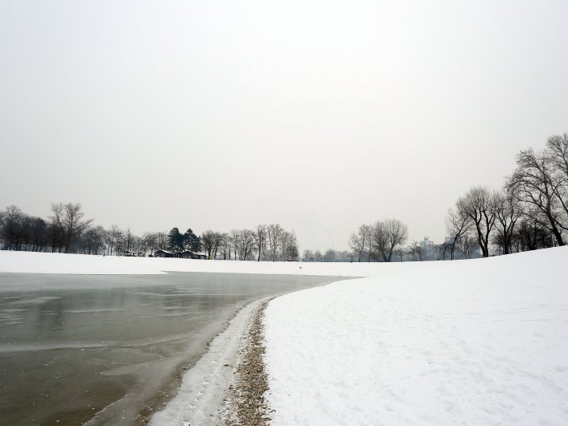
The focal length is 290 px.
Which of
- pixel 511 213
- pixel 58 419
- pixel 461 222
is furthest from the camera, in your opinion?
pixel 461 222

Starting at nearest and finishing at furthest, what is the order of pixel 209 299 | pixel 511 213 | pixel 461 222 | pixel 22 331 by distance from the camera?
pixel 22 331 → pixel 209 299 → pixel 511 213 → pixel 461 222

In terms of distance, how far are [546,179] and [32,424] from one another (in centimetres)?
4628

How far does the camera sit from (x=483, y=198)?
179 ft

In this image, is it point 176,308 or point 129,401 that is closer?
point 129,401

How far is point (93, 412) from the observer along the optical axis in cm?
615

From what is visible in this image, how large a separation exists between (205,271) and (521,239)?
69314mm

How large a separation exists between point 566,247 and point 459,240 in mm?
60780

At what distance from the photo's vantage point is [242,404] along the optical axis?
678cm

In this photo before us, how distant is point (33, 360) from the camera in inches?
350

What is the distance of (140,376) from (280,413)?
4.32 meters

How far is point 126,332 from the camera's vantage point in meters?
12.6

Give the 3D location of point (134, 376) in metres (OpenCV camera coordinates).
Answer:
(-4.08, 4.48, 8.17)

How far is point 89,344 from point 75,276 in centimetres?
3570

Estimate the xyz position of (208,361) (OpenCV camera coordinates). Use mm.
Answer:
(-2429, 4831, 9634)

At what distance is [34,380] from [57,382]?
573 mm

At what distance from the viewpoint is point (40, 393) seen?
6.86 meters

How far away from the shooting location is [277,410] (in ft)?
21.0

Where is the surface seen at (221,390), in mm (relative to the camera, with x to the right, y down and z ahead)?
(-1571, 4496, 7505)

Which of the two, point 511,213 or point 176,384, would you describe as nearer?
point 176,384

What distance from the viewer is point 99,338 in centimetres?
1142

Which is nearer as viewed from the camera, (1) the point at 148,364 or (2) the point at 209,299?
(1) the point at 148,364

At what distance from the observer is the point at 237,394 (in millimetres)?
7271
